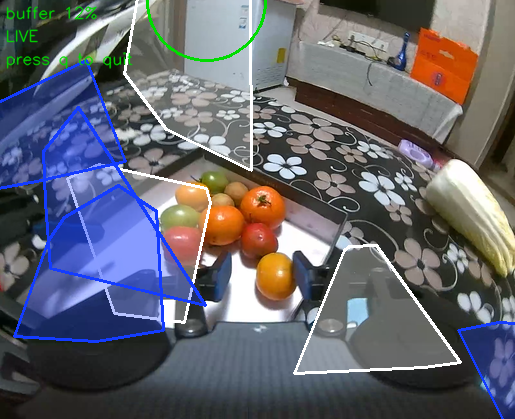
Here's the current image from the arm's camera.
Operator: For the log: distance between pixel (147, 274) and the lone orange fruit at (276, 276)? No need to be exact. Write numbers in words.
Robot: Ninety-three millimetres.
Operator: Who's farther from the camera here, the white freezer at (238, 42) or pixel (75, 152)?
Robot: The white freezer at (238, 42).
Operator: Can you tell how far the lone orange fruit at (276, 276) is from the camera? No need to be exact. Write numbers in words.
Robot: One hundred fifty-six millimetres.
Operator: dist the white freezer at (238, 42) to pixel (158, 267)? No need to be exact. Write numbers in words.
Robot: One thousand eight hundred seven millimetres.
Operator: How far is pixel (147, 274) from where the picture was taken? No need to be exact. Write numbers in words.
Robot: Eighty-five millimetres.
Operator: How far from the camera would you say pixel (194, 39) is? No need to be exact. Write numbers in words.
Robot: One thousand seven hundred eight millimetres.
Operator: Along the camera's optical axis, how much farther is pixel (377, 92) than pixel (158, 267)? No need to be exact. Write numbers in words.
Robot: One thousand one hundred sixty-six millimetres.
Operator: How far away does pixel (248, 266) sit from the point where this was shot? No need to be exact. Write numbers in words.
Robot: One hundred ninety-nine millimetres.
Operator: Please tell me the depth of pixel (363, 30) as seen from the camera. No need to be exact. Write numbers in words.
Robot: One thousand four hundred fifty-four millimetres.
